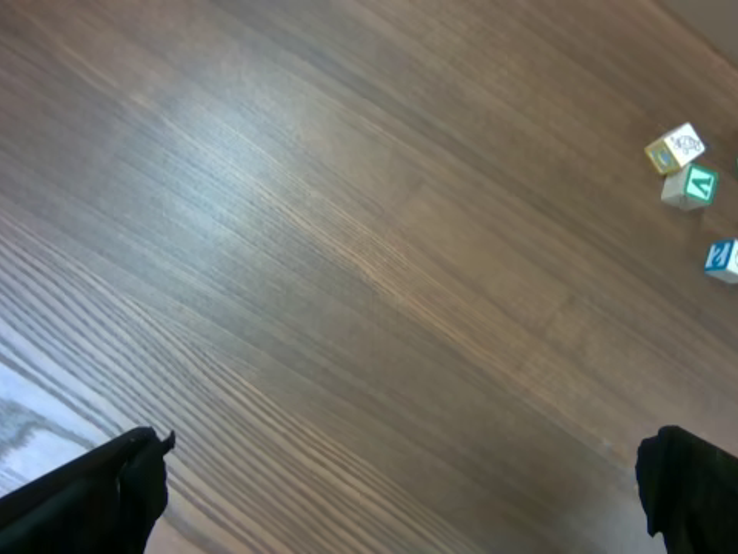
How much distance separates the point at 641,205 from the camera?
44.8 cm

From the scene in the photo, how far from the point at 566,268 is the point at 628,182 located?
10.4cm

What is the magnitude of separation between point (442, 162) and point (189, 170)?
0.21 meters

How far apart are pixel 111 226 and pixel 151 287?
5.7cm

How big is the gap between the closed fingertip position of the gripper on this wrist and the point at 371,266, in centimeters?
33.3

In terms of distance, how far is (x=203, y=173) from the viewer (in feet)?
1.38

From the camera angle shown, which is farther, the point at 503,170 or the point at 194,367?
the point at 503,170

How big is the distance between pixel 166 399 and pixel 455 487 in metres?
0.25

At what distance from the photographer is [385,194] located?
1.414 feet

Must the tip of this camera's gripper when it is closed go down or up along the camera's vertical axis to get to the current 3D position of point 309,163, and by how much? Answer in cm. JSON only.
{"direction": "up", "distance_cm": 13.0}

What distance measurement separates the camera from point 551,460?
0.42 metres

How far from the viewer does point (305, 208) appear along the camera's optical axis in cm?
42.5

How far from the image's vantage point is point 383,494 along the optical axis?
0.41 metres

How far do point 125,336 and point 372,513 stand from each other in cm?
24.4

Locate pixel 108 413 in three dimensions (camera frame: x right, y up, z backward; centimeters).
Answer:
(-20.2, -10.6, -40.3)

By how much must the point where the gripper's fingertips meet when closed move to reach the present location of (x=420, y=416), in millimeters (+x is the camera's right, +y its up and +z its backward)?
(37, -83, -323)

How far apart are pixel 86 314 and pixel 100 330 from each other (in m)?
0.02

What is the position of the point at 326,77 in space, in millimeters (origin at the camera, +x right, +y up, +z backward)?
(-36, 172, -436)

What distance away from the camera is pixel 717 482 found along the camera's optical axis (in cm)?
7.1

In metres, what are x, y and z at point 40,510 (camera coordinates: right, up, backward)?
(-0.043, -0.031, -0.069)

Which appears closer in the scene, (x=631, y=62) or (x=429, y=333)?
(x=429, y=333)

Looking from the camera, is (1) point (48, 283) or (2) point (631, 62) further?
(2) point (631, 62)

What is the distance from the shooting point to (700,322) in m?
0.44

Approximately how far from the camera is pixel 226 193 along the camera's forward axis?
0.42m

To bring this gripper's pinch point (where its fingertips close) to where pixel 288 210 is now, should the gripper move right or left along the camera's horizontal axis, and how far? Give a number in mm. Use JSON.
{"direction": "left", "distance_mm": 73}
